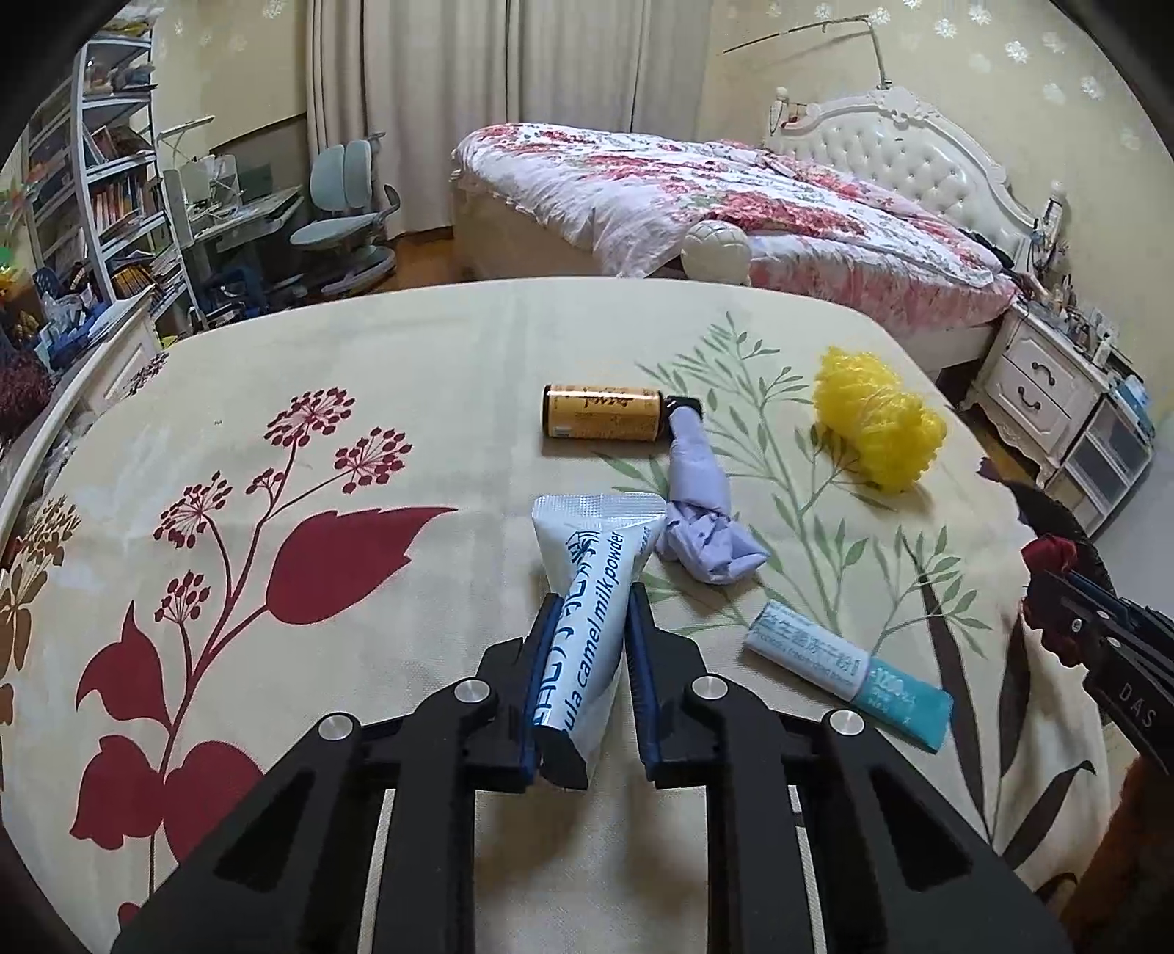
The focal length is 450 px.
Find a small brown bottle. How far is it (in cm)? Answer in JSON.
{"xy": [580, 412], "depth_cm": 19.0}
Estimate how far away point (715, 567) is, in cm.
14.3
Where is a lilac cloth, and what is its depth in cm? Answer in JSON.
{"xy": [715, 548], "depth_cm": 14.7}
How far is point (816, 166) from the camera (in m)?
1.36
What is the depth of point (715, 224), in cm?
48.2
